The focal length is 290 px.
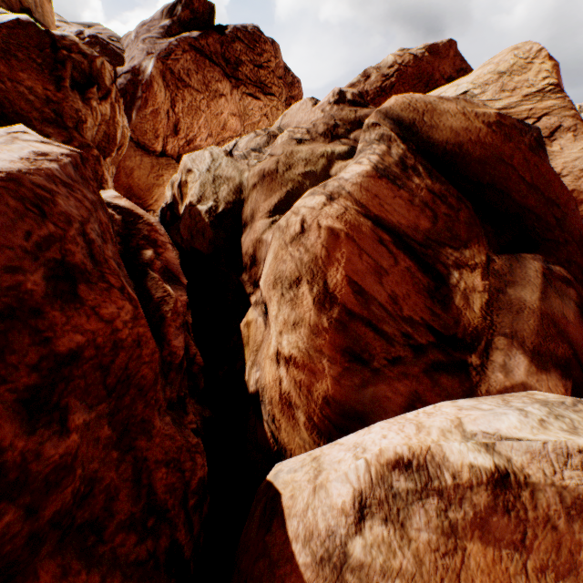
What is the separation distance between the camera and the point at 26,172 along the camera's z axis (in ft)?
8.26

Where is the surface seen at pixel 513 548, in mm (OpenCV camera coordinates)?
(1922, 2229, 2525)

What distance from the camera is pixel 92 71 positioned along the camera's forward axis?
9266 millimetres

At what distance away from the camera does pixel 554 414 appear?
9.46 ft

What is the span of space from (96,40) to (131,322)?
34.7m

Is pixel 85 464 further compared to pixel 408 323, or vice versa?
pixel 408 323

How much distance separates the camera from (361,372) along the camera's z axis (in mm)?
5164

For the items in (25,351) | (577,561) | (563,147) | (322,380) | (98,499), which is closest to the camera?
(25,351)

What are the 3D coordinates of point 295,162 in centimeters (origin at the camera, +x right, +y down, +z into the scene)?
(12, -387, 876)

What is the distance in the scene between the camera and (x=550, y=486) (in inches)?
95.7

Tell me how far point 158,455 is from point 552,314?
25.0ft

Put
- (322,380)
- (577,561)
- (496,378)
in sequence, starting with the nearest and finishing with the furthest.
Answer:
1. (577,561)
2. (322,380)
3. (496,378)

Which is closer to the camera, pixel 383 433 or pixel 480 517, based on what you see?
pixel 480 517

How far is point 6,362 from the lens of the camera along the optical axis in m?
2.07

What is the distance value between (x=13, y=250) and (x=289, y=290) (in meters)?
3.94

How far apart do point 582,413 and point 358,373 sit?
2.86 m

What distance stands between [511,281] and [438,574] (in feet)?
19.0

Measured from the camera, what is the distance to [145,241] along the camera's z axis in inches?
223

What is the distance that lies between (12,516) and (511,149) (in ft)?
33.8

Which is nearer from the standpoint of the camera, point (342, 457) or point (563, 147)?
point (342, 457)

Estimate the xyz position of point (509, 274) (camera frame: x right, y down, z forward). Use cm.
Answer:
(481, -37, 642)

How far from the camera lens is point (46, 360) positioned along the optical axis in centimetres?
236

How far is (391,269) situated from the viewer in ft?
19.2
